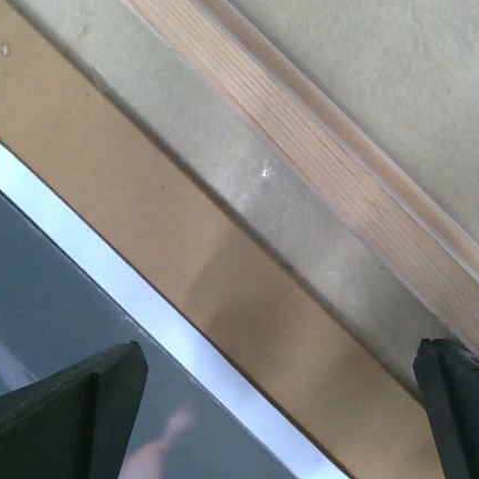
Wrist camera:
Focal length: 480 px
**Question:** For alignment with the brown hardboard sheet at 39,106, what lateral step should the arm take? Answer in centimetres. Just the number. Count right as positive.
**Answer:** -9

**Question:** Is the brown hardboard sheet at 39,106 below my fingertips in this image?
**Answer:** no

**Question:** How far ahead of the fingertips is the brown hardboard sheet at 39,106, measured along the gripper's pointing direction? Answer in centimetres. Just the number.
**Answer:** 8

